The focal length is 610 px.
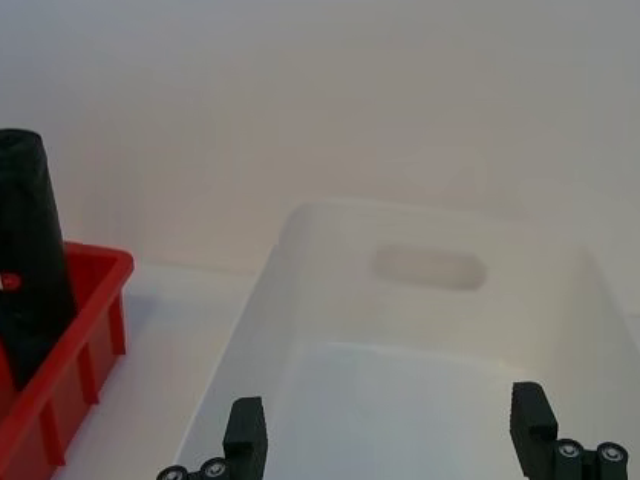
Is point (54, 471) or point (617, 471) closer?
point (617, 471)

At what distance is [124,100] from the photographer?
46.1 centimetres

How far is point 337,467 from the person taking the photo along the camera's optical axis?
351 mm

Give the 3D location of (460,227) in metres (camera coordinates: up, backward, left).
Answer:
(0.009, -0.391, -0.093)

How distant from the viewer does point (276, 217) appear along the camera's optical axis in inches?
19.59

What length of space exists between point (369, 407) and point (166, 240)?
235mm

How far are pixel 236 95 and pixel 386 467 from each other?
0.276 metres

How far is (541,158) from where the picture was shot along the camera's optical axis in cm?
44.1

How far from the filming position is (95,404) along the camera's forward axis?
0.389 metres

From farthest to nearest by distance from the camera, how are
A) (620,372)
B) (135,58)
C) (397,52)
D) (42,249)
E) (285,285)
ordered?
(135,58), (397,52), (285,285), (42,249), (620,372)

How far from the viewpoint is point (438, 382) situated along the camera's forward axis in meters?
0.409

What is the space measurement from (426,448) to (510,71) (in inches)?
10.22

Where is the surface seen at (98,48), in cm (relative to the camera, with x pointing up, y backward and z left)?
(13.8, -44.2, 15.8)

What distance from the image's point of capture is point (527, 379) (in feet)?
1.330

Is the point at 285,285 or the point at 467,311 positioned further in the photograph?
the point at 467,311

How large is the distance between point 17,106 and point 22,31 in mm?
59

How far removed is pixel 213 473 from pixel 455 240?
0.279 metres

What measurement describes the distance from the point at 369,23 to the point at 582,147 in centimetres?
18.2

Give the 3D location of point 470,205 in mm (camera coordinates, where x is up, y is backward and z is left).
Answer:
(27, -469, -120)

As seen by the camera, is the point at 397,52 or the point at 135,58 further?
the point at 135,58

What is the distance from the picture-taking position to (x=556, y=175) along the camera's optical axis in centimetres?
44.6

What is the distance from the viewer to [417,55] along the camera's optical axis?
16.31 inches

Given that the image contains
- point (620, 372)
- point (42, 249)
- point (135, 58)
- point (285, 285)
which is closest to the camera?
point (620, 372)
